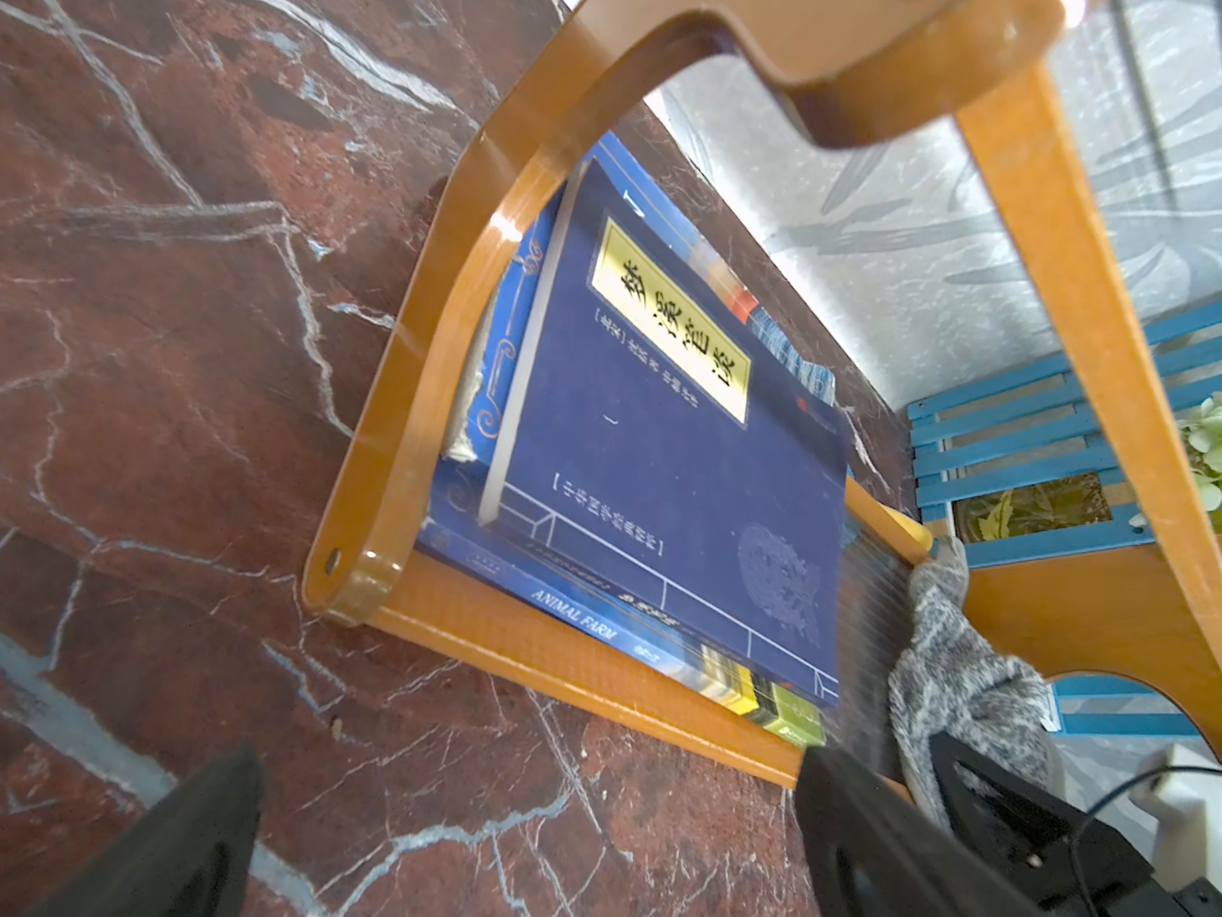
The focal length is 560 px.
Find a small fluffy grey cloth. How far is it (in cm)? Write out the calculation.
Location: (963, 690)
Edges: (889, 699), (1025, 662)
Apparent size = sqrt((1025 - 889)^2 + (699 - 662)^2) = 141 px
Real size ≈ 9.7 cm
Depth = focal length * real size / apparent size = 560 * 9.7 / 141 = 38.5 cm
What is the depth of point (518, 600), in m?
0.157
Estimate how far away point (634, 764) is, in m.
0.210
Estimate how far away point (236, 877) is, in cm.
9.0
